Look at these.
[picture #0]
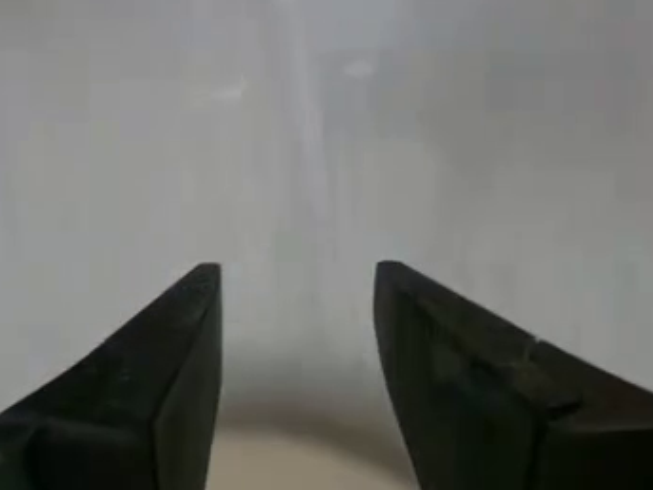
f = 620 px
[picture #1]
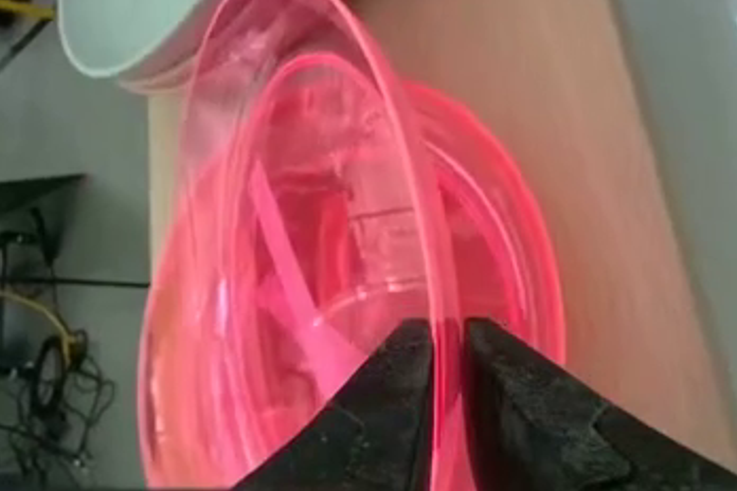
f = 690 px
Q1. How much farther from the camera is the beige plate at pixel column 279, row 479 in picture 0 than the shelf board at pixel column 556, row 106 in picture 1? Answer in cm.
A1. 10.7

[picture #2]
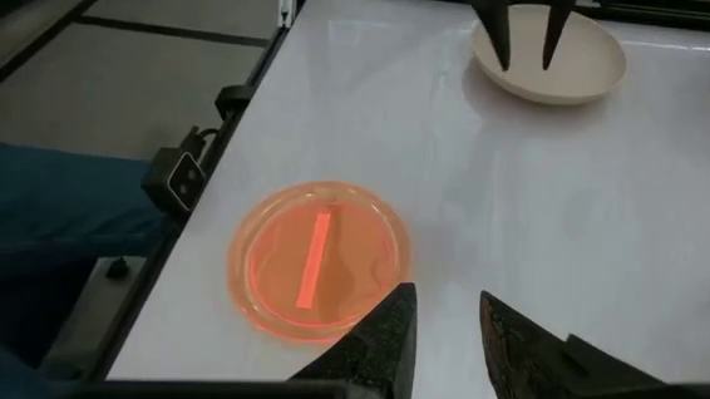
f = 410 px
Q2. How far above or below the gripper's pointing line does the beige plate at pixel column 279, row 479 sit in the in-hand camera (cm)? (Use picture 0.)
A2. down 15.9

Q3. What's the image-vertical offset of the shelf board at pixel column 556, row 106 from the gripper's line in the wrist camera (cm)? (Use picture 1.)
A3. up 2.9

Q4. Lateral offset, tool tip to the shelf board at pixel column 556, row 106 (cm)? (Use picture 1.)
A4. right 2.9

